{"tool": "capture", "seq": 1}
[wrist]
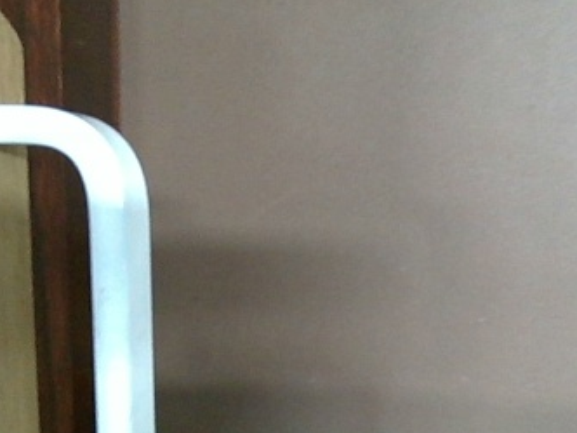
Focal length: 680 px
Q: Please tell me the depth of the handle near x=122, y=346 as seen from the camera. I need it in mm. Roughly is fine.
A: 132 millimetres.
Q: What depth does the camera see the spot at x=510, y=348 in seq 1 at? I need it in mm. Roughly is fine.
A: 266 millimetres.
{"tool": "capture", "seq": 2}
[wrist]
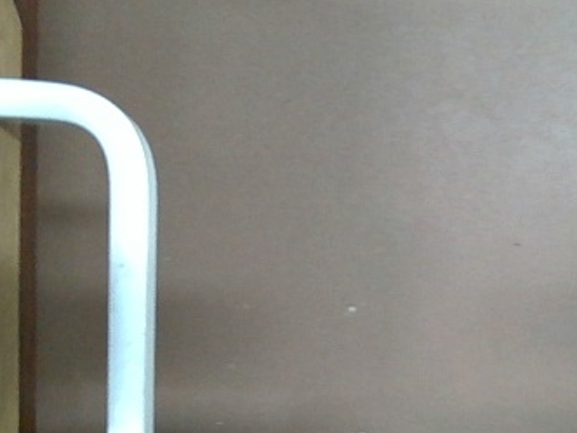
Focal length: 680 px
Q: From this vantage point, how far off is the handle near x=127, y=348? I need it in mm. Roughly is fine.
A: 131 millimetres.
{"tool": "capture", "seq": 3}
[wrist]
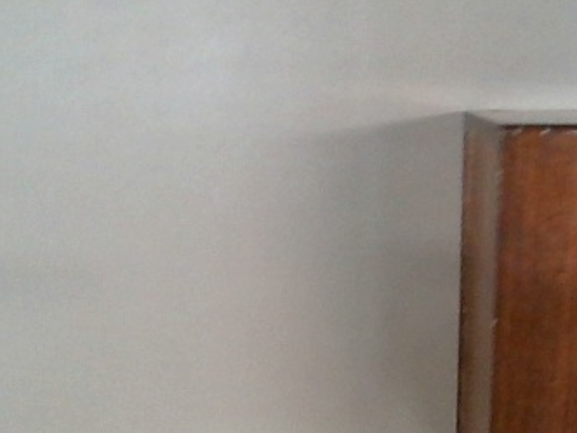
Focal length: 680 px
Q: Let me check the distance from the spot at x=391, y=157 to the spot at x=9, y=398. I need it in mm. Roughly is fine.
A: 444 millimetres.
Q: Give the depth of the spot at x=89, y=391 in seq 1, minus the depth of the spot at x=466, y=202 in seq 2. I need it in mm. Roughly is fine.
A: -91 millimetres.
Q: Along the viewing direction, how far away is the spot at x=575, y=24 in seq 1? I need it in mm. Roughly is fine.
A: 254 millimetres.
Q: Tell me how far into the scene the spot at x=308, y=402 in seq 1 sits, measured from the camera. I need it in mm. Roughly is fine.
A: 286 millimetres.
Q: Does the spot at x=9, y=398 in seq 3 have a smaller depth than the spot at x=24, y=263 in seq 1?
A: No.
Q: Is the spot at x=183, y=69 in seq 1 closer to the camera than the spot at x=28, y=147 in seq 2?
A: No.
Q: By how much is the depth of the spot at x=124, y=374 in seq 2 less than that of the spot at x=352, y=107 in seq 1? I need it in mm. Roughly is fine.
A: 144 millimetres.
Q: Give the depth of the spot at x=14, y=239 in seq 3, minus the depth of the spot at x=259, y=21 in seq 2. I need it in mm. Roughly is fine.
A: 371 millimetres.
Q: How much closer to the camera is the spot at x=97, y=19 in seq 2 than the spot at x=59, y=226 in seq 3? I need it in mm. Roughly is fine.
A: 359 millimetres.
